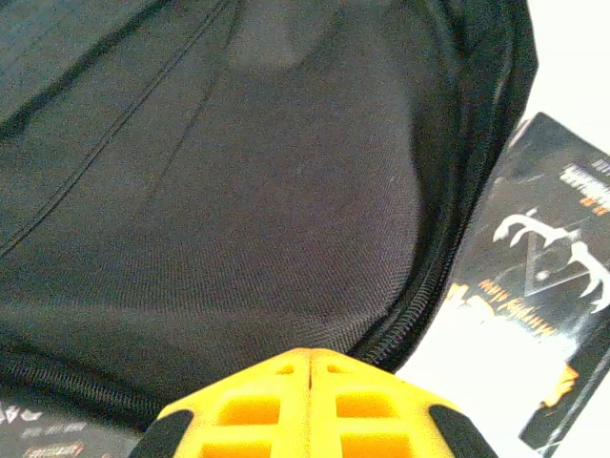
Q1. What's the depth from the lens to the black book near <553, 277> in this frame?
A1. Around 0.266 meters.

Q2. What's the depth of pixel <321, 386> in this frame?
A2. Around 0.071 meters.

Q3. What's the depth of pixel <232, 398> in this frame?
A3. Around 0.070 meters.

